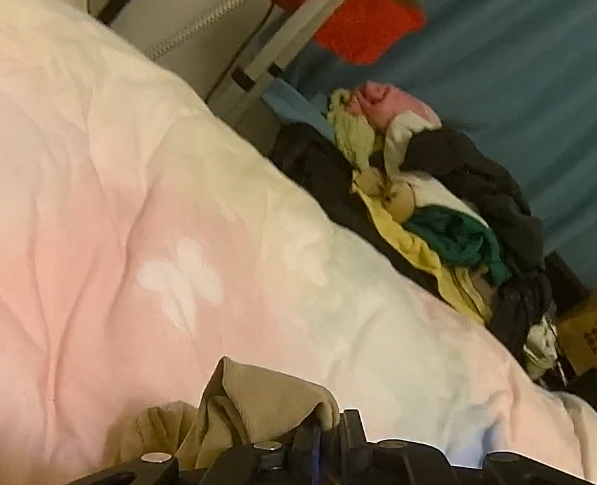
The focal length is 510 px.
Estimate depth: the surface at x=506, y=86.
roughly 139.9 cm
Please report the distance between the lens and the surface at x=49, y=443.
roughly 20.3 cm
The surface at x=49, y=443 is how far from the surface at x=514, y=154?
roughly 156.6 cm
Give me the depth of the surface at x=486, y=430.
roughly 47.5 cm
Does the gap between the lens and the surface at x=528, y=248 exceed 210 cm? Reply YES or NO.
NO
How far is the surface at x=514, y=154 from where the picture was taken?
roughly 150.0 cm
